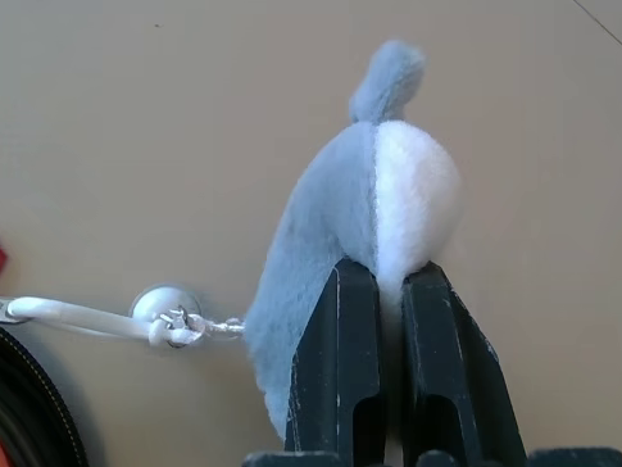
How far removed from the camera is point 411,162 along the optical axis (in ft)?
0.388

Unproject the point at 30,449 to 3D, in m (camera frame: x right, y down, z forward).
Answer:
(-0.072, 0.056, 0.132)

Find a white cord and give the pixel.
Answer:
(80, 316)

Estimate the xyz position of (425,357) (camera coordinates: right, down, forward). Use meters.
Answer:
(0.020, 0.022, 0.087)

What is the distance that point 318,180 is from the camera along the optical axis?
13.1 centimetres

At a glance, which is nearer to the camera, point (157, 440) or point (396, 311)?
point (396, 311)

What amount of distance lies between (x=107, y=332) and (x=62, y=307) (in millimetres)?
15

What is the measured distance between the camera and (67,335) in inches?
5.99

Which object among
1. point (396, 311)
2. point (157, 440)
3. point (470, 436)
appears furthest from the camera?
point (157, 440)

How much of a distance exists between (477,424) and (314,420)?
0.025 meters

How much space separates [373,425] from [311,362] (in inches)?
0.63

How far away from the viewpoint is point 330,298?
0.107m

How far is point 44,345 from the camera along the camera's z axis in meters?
0.150

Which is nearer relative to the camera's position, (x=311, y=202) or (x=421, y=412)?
(x=421, y=412)

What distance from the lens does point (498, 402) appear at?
0.079m

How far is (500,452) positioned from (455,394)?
0.037ft

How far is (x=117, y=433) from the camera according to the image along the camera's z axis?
148mm

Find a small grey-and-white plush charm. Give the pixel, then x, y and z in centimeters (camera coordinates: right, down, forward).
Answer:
[367,182], at (1.3, -1.2, 11.9)

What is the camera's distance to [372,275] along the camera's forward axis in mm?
113
